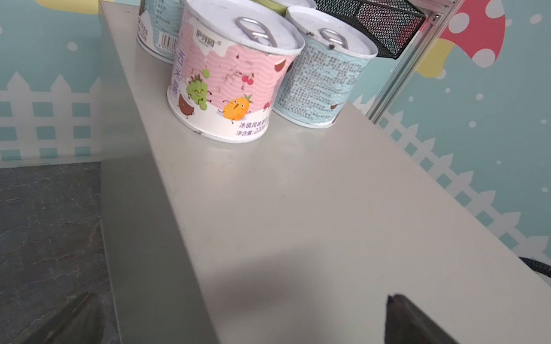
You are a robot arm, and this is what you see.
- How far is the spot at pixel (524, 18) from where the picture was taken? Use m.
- I'd say 0.683 meters.
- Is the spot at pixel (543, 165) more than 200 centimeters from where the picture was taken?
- No
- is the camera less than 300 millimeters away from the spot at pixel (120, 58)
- Yes
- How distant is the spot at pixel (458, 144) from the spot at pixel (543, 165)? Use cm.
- 16.6 centimeters
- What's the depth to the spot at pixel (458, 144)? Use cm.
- 82.0 centimeters or so.
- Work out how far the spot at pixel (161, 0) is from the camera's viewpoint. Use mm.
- Close to 190 millimeters.
